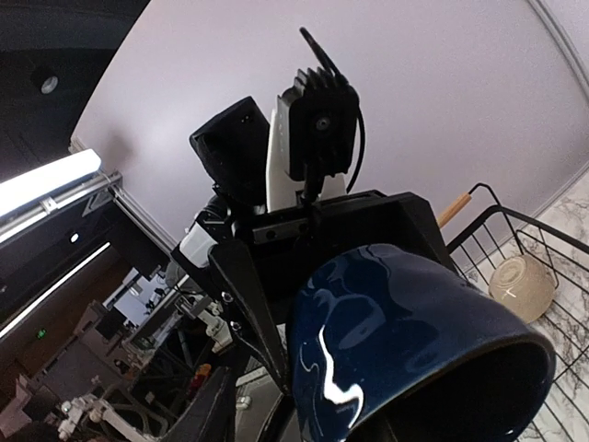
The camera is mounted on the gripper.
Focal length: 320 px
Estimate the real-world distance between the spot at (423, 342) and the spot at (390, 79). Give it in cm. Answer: Roughly 58.8 cm.
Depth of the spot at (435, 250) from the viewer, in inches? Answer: Roughly 6.0 in.
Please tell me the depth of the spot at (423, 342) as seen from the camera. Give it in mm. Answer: Roughly 68 mm.
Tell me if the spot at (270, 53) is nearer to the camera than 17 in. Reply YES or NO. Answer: NO.
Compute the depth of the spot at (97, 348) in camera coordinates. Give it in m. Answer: Roughly 2.893 m.
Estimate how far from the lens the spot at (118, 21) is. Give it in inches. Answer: Roughly 69.1 in.
